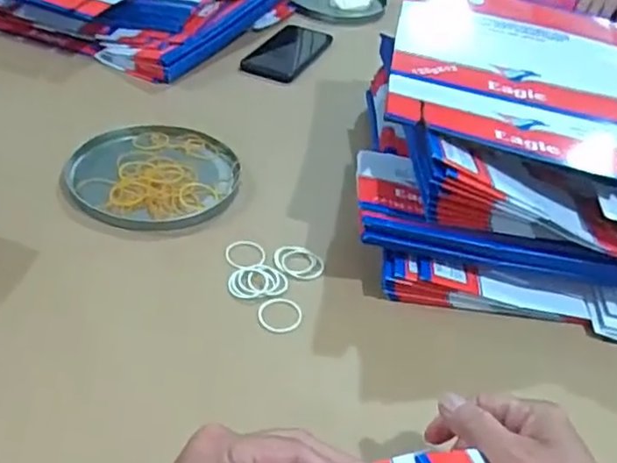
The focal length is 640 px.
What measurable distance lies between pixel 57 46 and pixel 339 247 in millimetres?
516

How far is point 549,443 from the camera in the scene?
1.137 ft

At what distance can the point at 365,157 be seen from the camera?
23.41 inches

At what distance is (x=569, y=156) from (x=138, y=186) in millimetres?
387

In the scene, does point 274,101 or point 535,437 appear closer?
point 535,437

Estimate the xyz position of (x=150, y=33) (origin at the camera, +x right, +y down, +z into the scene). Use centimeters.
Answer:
(-21.1, -26.4, 85.2)

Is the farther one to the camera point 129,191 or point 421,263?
point 129,191

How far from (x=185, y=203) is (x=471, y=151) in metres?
0.265

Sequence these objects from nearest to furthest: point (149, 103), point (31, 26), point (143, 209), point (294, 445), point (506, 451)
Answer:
point (294, 445) < point (506, 451) < point (143, 209) < point (149, 103) < point (31, 26)

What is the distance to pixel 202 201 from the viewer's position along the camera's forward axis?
615 mm

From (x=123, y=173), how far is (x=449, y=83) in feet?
1.065

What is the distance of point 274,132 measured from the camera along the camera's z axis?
2.408ft

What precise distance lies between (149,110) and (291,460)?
529 millimetres

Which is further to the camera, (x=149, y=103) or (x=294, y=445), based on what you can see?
(x=149, y=103)

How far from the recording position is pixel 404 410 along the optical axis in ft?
1.507

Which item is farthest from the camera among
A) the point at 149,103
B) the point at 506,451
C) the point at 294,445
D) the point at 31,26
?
the point at 31,26

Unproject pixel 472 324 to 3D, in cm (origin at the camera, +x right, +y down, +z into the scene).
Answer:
(13.6, 7.7, 54.0)

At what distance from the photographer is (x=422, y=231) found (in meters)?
0.526

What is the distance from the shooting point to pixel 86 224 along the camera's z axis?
1.818 ft

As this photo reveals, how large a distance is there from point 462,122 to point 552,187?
0.107 meters

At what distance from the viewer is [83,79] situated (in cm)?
79.4

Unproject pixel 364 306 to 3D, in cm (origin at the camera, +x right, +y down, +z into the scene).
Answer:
(4.6, 6.2, 53.5)

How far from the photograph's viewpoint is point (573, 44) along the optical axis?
2.210 ft
